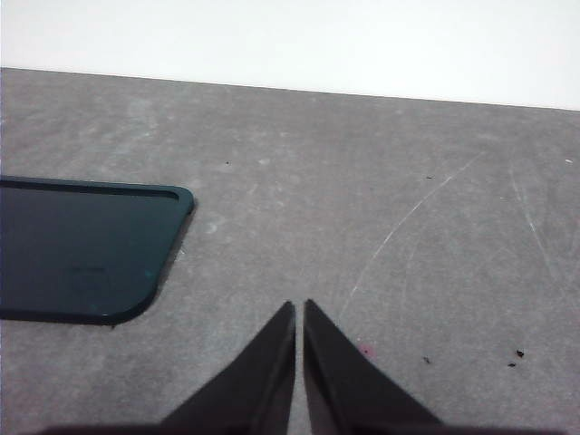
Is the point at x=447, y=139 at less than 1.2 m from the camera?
Yes
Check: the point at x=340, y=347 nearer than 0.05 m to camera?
No
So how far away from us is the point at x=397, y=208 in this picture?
Depth: 0.393 m.
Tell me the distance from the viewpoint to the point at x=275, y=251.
0.327 m.
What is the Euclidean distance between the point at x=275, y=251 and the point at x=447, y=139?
Just about 0.338 m.
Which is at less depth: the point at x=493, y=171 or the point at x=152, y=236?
Pretty sure it's the point at x=152, y=236.
